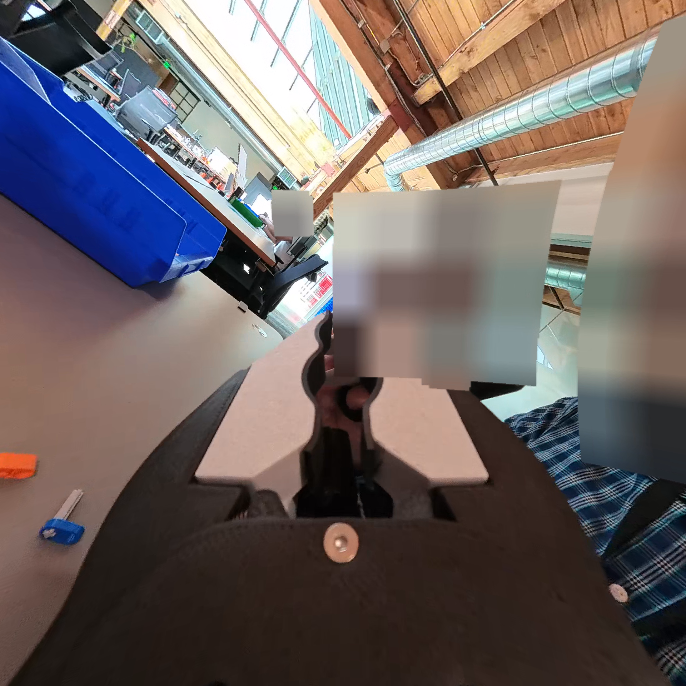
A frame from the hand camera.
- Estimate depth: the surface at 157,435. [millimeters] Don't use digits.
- Two hundred eight millimetres.
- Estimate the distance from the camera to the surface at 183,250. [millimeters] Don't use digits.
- Four hundred ninety-two millimetres.
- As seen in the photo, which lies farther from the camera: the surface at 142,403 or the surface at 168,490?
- The surface at 142,403.
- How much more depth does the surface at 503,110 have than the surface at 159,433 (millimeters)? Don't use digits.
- One thousand nine hundred eight millimetres.
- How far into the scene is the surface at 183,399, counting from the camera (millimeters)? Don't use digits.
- Two hundred fifty-six millimetres.
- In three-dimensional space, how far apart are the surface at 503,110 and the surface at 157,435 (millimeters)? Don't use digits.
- Two thousand nine hundred twenty-three millimetres.
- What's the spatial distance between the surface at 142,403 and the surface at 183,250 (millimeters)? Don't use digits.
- Three hundred sixty millimetres.
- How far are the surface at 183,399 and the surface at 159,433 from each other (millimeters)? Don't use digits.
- Forty-eight millimetres.
